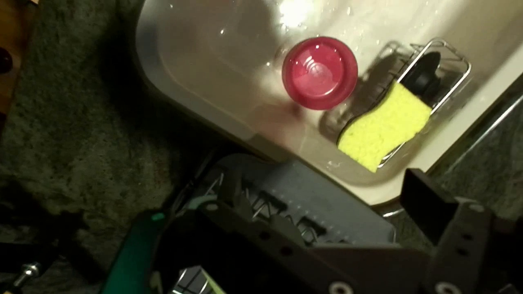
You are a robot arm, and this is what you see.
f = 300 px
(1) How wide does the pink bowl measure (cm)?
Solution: about 13.0 cm
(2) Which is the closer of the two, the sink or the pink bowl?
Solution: the sink
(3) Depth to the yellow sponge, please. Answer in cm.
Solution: about 40.8 cm
